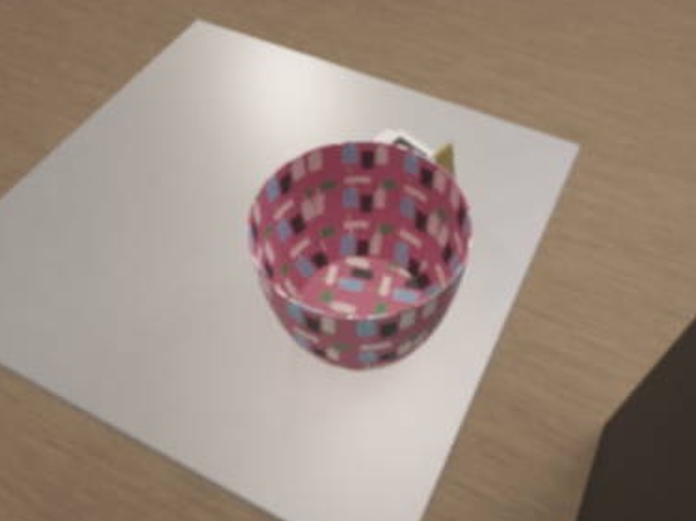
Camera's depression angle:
55 degrees
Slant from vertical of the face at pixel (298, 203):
6 degrees
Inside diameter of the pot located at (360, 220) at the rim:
22.7 centimetres
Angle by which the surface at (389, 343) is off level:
85 degrees
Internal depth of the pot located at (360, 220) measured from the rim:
18.2 centimetres
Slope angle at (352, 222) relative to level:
75 degrees
